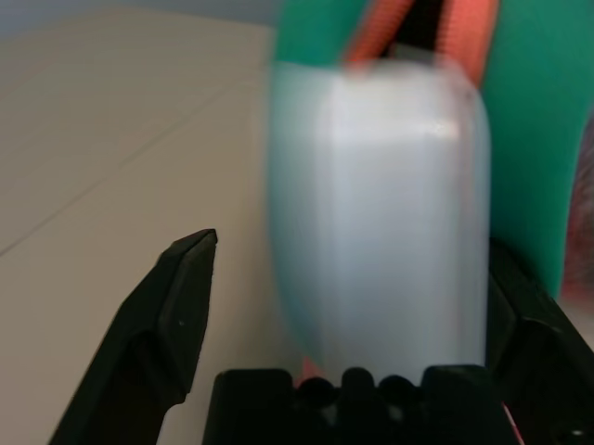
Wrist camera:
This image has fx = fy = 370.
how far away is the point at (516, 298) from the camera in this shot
7.6 cm
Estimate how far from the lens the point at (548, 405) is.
6.9 cm
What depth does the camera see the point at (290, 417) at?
5.7 cm
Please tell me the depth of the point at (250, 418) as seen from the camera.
5.7 cm
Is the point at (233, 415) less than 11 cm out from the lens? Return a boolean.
true
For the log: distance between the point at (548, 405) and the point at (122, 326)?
8.5 cm
